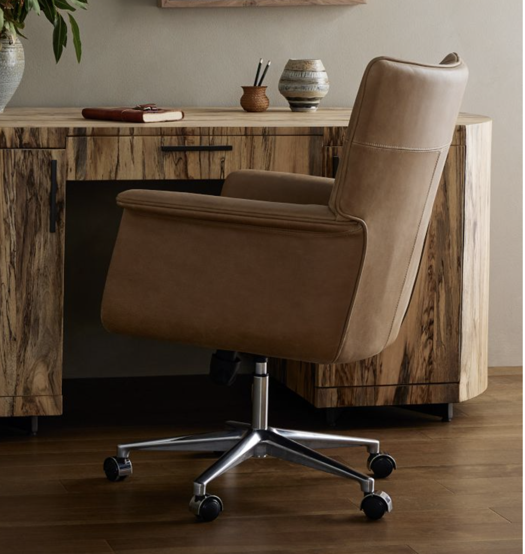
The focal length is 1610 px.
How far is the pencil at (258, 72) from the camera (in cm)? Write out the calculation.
Edges: (262, 58), (254, 86)
Actual size across the line of sight ≈ 9.0 cm
Size in the image = √((262 - 254)² + (86 - 58)²) = 29 px
Distance = focal length × actual size / size in the image = 1610 × 9.0 / 29 = 499.7 cm
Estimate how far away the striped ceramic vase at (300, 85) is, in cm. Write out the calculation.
Edges: (303, 59), (303, 112)
Actual size across the line of sight ≈ 16.2 cm
Size in the image = 112 - 59 = 53 px
Distance = focal length × actual size / size in the image = 1610 × 16.2 / 53 = 492.1 cm
